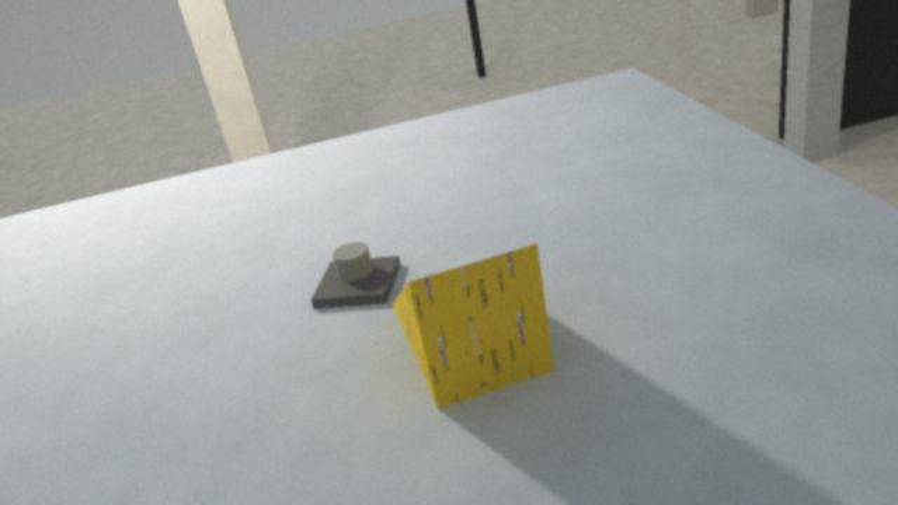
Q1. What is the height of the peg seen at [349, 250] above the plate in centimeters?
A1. ~2.2 cm

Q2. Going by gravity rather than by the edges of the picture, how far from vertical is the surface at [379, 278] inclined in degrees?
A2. ~89°

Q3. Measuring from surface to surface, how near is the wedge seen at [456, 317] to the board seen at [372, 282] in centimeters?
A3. ~0.6 cm

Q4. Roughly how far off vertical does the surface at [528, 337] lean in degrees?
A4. ~0°

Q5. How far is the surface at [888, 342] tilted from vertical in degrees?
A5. ~90°

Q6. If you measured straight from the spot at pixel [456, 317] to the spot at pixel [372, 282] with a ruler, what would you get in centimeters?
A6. ~18.7 cm

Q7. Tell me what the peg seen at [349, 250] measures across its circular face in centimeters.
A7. ~3.2 cm

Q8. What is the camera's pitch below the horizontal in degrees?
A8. ~28°

